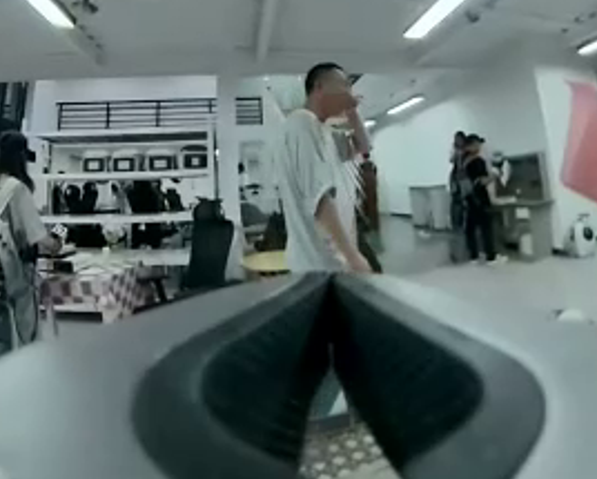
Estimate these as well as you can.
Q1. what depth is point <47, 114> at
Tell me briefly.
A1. The estimated depth of point <47, 114> from the camera is 526.5 centimeters.

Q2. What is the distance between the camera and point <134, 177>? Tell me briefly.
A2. From where the picture was taken, point <134, 177> is about 308.3 centimeters away.

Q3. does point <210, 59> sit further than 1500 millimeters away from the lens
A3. Yes

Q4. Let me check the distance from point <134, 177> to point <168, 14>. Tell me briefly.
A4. The Euclidean distance from point <134, 177> to point <168, 14> measures 158.3 centimeters.

